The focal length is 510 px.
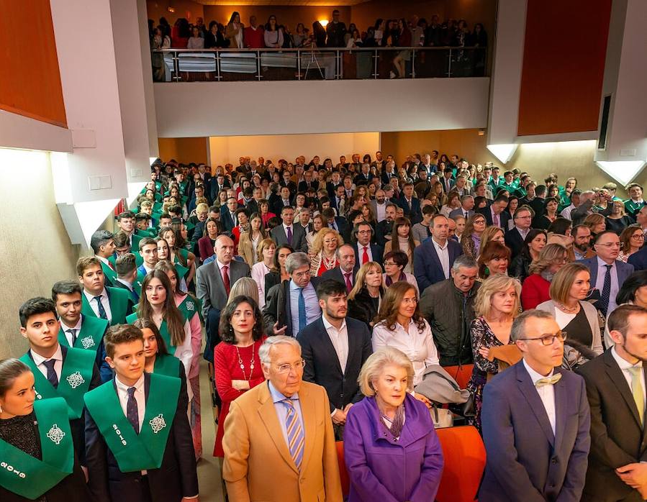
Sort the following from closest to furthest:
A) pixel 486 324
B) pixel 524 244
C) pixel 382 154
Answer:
pixel 486 324, pixel 524 244, pixel 382 154

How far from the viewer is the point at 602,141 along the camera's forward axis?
11.2 meters

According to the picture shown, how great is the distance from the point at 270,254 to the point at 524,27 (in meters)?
11.7

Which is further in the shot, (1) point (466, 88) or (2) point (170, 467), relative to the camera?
(1) point (466, 88)

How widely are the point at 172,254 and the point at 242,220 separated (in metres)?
2.02

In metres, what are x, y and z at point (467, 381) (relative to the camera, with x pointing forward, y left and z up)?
(3.91, -1.11, -1.01)

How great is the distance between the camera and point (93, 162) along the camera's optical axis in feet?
19.8

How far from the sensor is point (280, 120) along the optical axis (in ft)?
43.6

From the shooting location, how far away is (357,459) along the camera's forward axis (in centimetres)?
262

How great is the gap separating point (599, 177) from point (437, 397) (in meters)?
10.7

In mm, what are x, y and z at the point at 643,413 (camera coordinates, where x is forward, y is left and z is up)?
(2712, -1708, -872)

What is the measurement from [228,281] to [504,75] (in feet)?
37.9

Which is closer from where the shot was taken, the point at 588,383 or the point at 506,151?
the point at 588,383

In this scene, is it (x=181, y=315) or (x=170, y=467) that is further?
(x=181, y=315)

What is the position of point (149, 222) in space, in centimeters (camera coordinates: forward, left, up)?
(754, 259, 42)

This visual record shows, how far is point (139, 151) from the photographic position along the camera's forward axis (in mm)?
10366

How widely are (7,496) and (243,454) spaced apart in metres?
1.08

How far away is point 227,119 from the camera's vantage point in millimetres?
13079

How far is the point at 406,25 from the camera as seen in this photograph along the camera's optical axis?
14764 mm

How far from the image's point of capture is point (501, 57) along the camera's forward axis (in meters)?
13.8

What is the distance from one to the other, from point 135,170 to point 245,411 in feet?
28.2

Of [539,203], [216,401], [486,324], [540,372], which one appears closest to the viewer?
[540,372]

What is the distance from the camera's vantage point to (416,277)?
5.80 m
